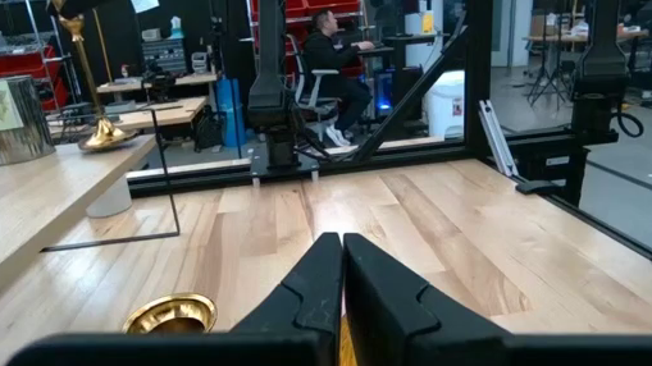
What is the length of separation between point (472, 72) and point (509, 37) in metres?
3.953

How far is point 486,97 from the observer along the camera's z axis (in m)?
0.767

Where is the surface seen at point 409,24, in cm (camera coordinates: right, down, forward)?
(80.3, -154.2, 407.3)

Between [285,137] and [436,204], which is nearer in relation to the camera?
[436,204]

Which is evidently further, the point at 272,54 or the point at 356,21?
the point at 356,21

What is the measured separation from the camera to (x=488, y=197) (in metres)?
0.622

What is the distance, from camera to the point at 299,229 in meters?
0.565

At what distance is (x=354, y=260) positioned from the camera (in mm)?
89

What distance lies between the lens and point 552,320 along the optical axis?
1.187ft

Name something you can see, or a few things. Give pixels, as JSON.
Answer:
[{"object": "person", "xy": [327, 56]}]

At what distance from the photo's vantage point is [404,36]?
389.6 cm

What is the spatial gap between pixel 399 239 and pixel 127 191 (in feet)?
1.545

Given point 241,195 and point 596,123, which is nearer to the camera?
point 241,195

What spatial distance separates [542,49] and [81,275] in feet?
14.284

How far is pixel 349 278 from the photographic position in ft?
0.300

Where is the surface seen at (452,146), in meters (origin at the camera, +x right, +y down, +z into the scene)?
(0.244, -0.071, 0.817)

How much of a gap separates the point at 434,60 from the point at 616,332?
52.7 cm

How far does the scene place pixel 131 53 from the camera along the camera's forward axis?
455.3 cm
